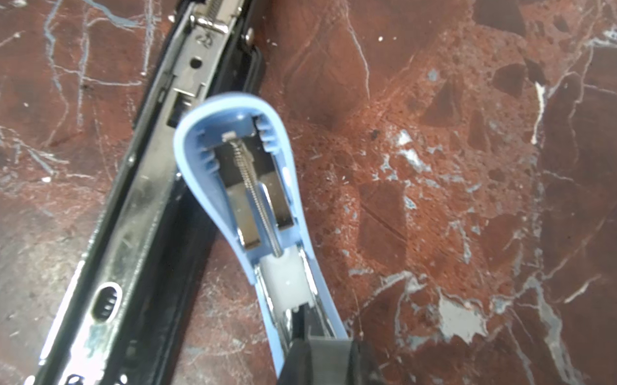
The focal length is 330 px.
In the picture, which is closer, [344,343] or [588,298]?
[344,343]

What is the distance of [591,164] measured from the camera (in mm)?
139

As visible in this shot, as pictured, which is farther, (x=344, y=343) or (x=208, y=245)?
(x=208, y=245)

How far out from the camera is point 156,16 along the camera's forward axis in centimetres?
13.5

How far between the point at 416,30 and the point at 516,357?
133 mm

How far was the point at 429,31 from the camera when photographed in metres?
0.140

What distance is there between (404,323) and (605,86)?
0.450 ft

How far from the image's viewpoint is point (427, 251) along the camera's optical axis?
132 millimetres

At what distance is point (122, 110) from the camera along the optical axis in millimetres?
131

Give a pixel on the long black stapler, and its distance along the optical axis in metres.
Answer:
(153, 186), 0.103 metres

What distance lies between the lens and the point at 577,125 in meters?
0.140

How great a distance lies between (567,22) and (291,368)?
181 millimetres

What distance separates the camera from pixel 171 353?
0.403 feet

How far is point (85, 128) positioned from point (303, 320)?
0.348 feet

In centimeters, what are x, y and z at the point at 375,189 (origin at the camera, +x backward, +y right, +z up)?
(-13.3, 2.8, 0.1)

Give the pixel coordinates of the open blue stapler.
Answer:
[234,176]

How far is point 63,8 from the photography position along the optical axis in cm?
13.3

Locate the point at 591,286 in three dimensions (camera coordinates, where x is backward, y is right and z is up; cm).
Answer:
(-13.4, 11.9, -3.7)

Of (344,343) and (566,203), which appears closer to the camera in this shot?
(344,343)
